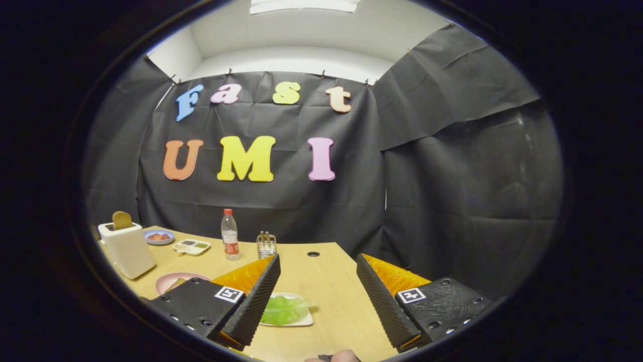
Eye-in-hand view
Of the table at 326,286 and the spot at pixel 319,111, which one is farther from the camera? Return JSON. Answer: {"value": "spot at pixel 319,111"}
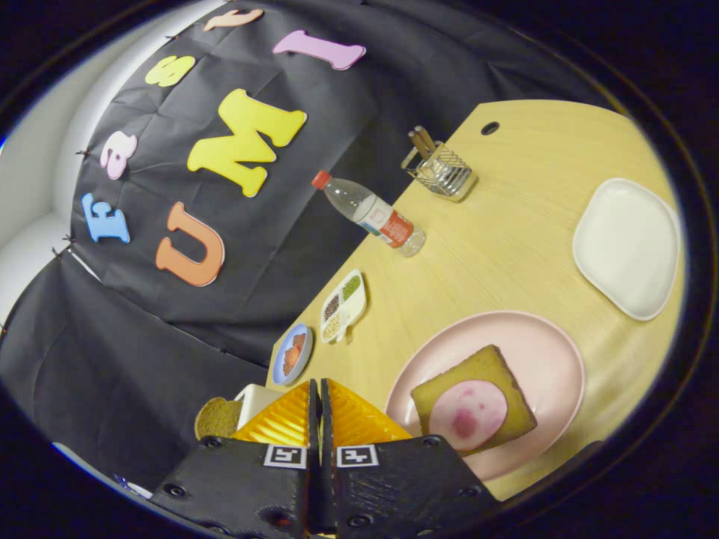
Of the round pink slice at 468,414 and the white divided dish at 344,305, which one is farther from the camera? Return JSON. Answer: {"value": "white divided dish"}
